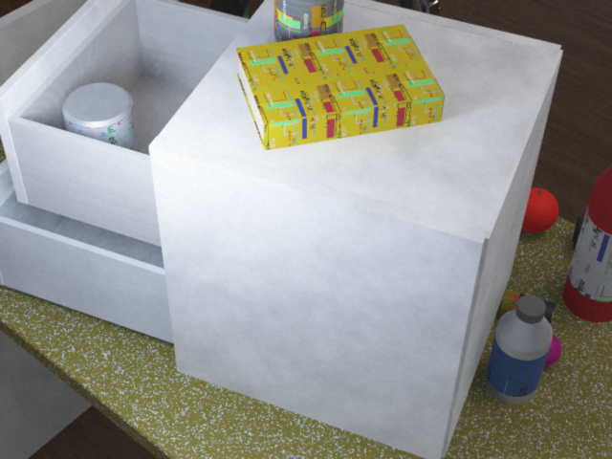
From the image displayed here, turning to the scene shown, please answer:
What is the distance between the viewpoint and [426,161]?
94.2 centimetres

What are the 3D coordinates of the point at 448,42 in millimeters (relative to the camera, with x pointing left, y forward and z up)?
(-150, 1073, 196)

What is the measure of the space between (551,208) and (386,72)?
0.441 meters

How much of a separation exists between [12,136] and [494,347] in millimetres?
566

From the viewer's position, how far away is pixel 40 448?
203.7 cm

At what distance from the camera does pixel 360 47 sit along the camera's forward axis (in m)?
1.009

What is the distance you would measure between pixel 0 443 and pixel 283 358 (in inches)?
40.51

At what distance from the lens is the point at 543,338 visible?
3.624ft

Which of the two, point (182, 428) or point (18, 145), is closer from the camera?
point (18, 145)

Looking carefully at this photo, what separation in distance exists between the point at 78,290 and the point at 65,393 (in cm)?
86.9

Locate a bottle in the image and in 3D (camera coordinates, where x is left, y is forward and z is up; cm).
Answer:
(519, 352), at (-23.0, 110.5, -13.2)

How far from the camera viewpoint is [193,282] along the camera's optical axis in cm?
106.7

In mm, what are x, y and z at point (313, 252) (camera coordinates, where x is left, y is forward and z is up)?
(-7, 962, -22)

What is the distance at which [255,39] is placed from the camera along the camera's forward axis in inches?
42.18

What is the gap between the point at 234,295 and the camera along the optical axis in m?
1.055

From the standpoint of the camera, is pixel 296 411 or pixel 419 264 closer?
pixel 419 264

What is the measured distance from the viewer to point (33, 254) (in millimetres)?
1195

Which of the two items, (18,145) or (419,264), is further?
(18,145)
